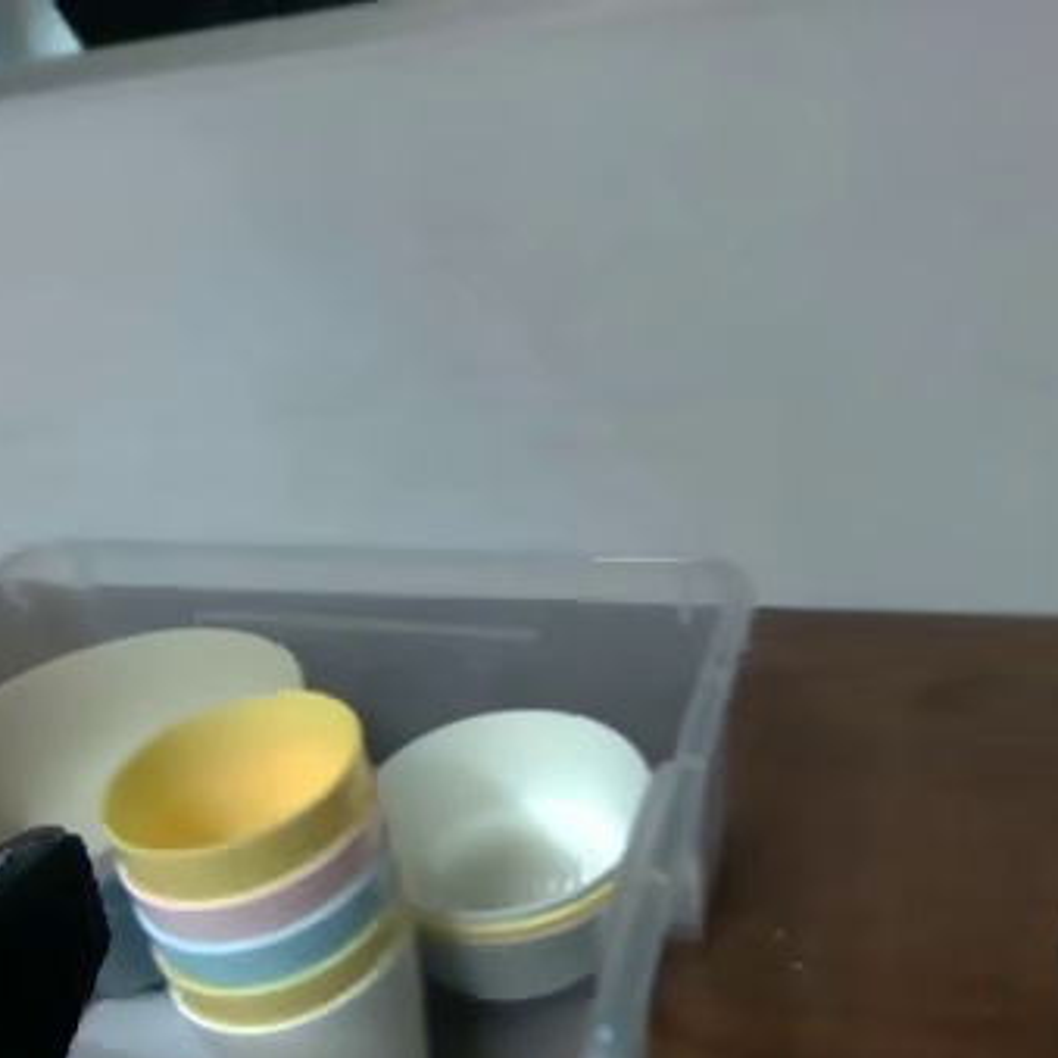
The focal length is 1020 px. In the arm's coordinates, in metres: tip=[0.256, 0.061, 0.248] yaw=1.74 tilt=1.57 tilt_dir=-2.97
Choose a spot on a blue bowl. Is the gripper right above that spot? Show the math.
Blue bowl: at (220, 965)
Going straight down, the gripper lands: below the picture
Gap right in the picture ≈ -0.118 m
Gap up in the picture ≈ 0.131 m
Picture right, in the arm's axes = (cos(yaw), sin(yaw)) = (cos(1.74), sin(1.74)) = (-0.168, 0.986)
Picture up, in the arm's axes = (-sin(yaw), cos(yaw)) = (-0.986, -0.168)
Move = gap right × picture right + gap up × picture up = -0.118 × (-0.168, 0.986) + 0.131 × (-0.986, -0.168) = (-0.109, -0.138) m
Goal = tip + move = (0.256, 0.061) + (-0.109, -0.138) = (0.147, -0.077) m
Distance to move = √((-0.109)² + (-0.138)²) = 0.176 m
Lined up (within 0.02 m)? 0.176 ≥ 0.02, so no
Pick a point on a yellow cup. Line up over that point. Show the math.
Yellow cup: at (241, 794)
Going straight down, the gripper lands: below the picture
Gap right in the picture ≈ -0.119 m
Gap up in the picture ≈ 0.177 m
Picture right, in the arm's axes = (cos(yaw), sin(yaw)) = (cos(1.74), sin(1.74)) = (-0.168, 0.986)
Picture up, in the arm's axes = (-sin(yaw), cos(yaw)) = (-0.986, -0.168)
Move = gap right × picture right + gap up × picture up = -0.119 × (-0.168, 0.986) + 0.177 × (-0.986, -0.168) = (-0.155, -0.147) m
Goal = tip + move = (0.256, 0.061) + (-0.155, -0.147) = (0.101, -0.086) m
Distance to move = √((-0.155)² + (-0.147)²) = 0.214 m
Already lined up (within 0.02 m)? 0.214 ≥ 0.02, so no
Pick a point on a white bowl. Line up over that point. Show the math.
White bowl: at (510, 791)
Going straight down, the gripper lands: below the picture
Gap right in the picture ≈ -0.061 m
Gap up in the picture ≈ 0.287 m
Picture right, in the arm's axes = (cos(yaw), sin(yaw)) = (cos(1.74), sin(1.74)) = (-0.168, 0.986)
Picture up, in the arm's axes = (-sin(yaw), cos(yaw)) = (-0.986, -0.168)
Move = gap right × picture right + gap up × picture up = -0.061 × (-0.168, 0.986) + 0.287 × (-0.986, -0.168) = (-0.273, -0.108) m
Goal = tip + move = (0.256, 0.061) + (-0.273, -0.108) = (-0.017, -0.047) m
Distance to move = √((-0.273)² + (-0.108)²) = 0.294 m
Already lined up (within 0.02 m)? 0.294 ≥ 0.02, so no
